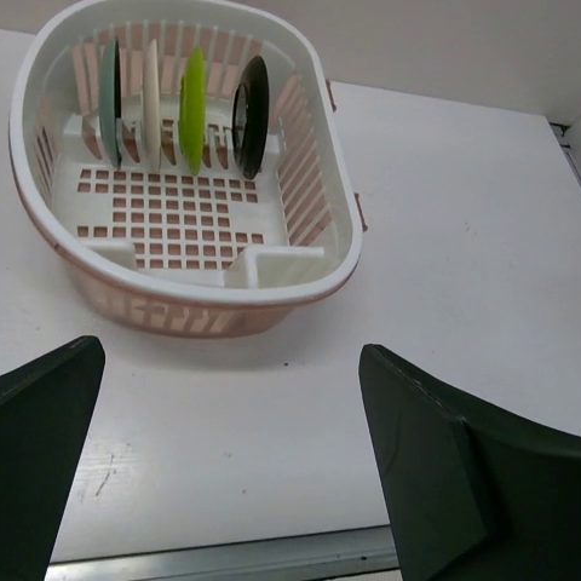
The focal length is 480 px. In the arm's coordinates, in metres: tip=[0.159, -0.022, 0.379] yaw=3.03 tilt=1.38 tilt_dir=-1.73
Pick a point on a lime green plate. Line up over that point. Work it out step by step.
Lime green plate: pixel (193, 81)
Where the gripper would land: (144, 481)
Gap right in the image ≈ -0.004 m
Gap up in the image ≈ 0.391 m
Image right, in the arm's axes = (cos(yaw), sin(yaw)) = (cos(3.03), sin(3.03)) = (-0.994, 0.111)
Image up, in the arm's axes = (-sin(yaw), cos(yaw)) = (-0.111, -0.994)
Move = gap right × image right + gap up × image up = -0.004 × (-0.994, 0.111) + 0.391 × (-0.111, -0.994) = (-0.039, -0.389) m
New position = tip + move = (0.159, -0.022) + (-0.039, -0.389) = (0.120, -0.411) m
Distance to move = √((-0.039)² + (-0.389)²) = 0.391 m
Lined up already (within 0.02 m)? 0.391 ≥ 0.02, so no
